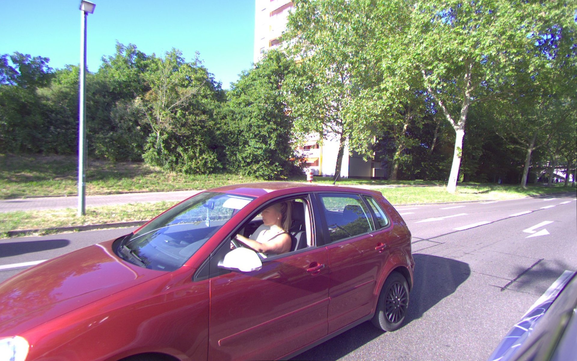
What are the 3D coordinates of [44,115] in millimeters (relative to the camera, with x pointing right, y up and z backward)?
(-14520, 3596, -18010)

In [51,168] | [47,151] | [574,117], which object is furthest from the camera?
[574,117]

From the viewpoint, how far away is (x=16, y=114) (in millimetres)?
16302

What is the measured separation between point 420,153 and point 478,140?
941cm

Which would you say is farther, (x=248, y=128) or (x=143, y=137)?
(x=248, y=128)

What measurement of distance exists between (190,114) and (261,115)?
18.7 feet

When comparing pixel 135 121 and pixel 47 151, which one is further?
pixel 135 121

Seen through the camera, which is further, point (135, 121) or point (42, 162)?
point (135, 121)

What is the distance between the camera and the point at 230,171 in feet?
70.9

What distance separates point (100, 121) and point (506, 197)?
2961 cm

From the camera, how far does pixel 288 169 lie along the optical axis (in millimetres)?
24973

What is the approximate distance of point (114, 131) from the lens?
20059mm

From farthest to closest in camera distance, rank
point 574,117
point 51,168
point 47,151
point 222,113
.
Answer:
point 574,117 → point 222,113 → point 47,151 → point 51,168

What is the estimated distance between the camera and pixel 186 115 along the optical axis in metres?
19.8

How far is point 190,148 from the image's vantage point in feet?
66.2

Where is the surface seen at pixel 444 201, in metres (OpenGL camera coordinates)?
(9.70, -1.41, -18.13)

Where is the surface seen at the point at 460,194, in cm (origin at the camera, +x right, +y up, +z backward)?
(1229, -116, -2088)

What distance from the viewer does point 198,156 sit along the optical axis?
20319 mm

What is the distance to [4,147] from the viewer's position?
1691cm

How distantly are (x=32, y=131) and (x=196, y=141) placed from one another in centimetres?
905

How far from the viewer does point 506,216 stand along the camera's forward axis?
40.1ft

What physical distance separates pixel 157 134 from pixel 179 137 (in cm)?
162

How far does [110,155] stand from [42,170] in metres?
3.41
